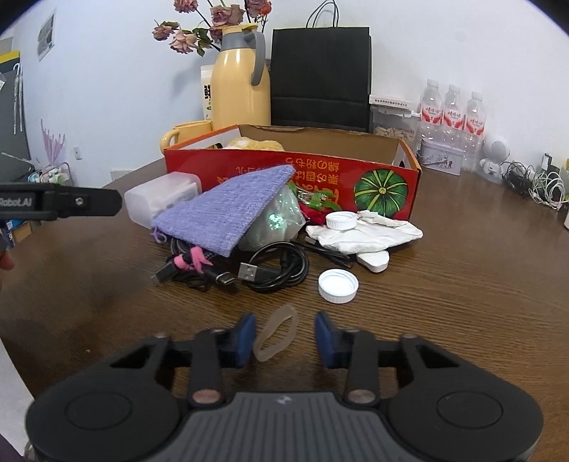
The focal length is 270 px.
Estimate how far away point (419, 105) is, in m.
0.558
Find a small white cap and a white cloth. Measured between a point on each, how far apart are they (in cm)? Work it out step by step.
Small white cap: pixel (338, 286), depth ~ 19.3 cm
White cloth: pixel (376, 233), depth ~ 23.6 cm
Difference in the image plane ~ 6.3 cm
Depth difference = 23.6 - 19.3 = 4.3 cm
Distance = sqrt(difference in the image plane**2 + depth difference**2) = sqrt(6.3**2 + 4.3**2) = 7.6 cm
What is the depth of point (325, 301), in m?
0.193
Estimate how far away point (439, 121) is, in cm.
52.9
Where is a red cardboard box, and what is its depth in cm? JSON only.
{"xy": [372, 172], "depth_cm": 25.8}
